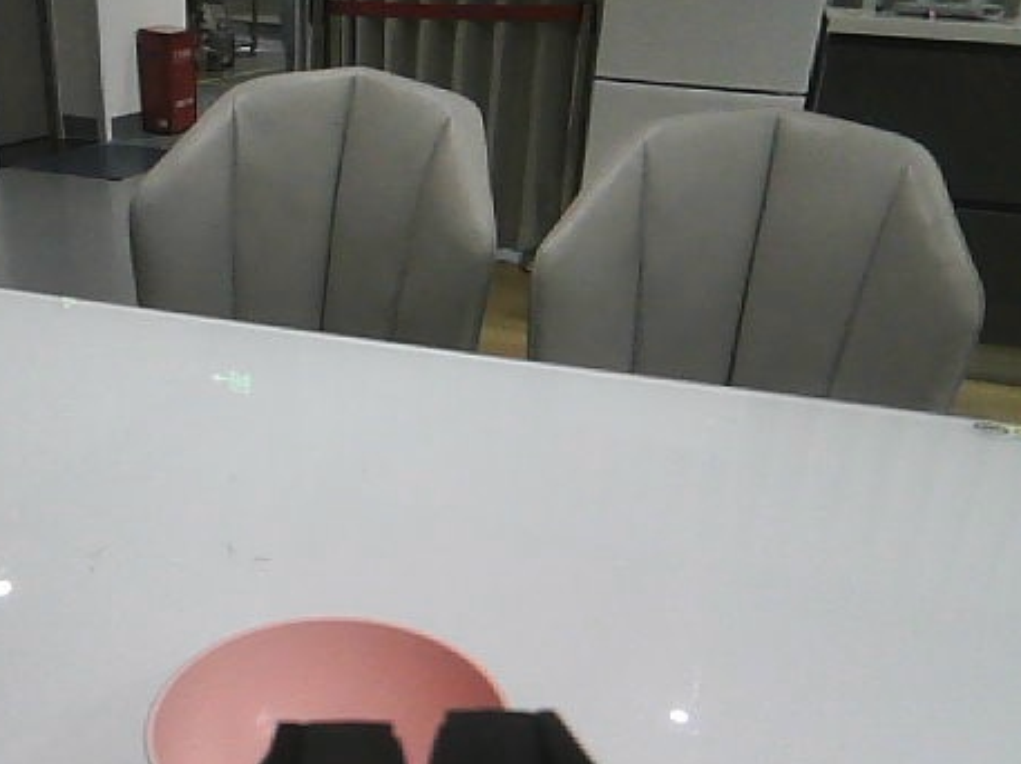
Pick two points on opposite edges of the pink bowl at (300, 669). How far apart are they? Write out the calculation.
Real size: about 13.2 cm
Edges: (150, 761), (490, 676)
Apparent size = sqrt((490 - 150)^2 + (761 - 676)^2) = 350 px
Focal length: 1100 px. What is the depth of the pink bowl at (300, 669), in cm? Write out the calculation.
Depth = focal length * real size / apparent size = 1100 * 13.2 / 350 = 41.5 cm
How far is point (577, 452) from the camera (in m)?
0.764
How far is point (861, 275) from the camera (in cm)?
121.4
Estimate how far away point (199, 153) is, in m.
1.389
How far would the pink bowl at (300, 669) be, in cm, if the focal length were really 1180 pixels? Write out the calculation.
Depth = focal length * real size / apparent size = 1180 * 13.2 / 350 = 44.5 cm
